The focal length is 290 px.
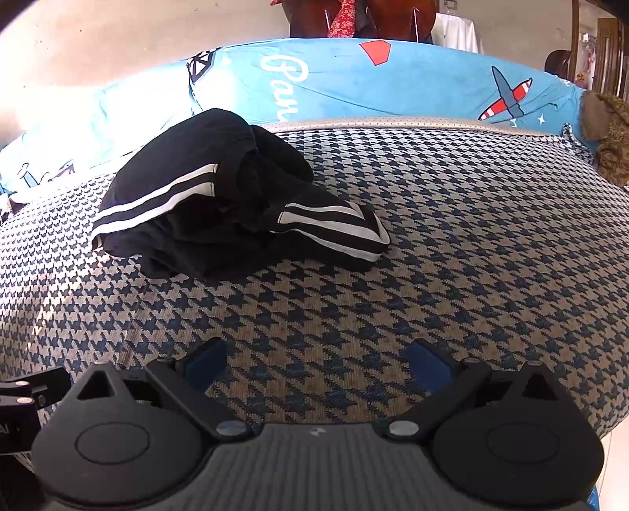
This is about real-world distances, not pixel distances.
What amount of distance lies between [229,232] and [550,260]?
12.16 inches

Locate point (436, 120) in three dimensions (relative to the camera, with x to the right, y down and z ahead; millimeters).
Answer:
(229, -293, 473)

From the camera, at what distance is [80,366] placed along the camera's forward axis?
18.0 centimetres

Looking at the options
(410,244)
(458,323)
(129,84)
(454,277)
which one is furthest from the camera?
(129,84)

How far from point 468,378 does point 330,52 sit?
55.4 cm

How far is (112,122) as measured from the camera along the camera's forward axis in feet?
1.406

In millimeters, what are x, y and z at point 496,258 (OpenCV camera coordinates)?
(169, -14, 239)

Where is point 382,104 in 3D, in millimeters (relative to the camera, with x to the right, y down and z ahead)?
(121, -313, 470)

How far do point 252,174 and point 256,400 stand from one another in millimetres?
159

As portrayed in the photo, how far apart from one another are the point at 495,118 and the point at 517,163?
19.7 cm

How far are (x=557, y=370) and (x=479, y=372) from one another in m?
0.163

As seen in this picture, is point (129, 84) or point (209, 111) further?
point (129, 84)

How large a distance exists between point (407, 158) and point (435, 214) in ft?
0.413

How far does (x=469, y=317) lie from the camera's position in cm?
19.7

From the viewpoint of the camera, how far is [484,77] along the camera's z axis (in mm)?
438

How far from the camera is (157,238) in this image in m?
0.214

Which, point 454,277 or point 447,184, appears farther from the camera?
point 447,184

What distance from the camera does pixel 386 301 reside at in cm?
21.5

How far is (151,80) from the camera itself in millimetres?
406

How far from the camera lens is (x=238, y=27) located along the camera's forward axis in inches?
40.22

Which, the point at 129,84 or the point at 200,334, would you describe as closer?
the point at 200,334

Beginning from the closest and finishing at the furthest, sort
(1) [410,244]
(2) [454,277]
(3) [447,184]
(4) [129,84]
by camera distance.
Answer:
(2) [454,277]
(1) [410,244]
(3) [447,184]
(4) [129,84]

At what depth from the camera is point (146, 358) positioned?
0.619 feet
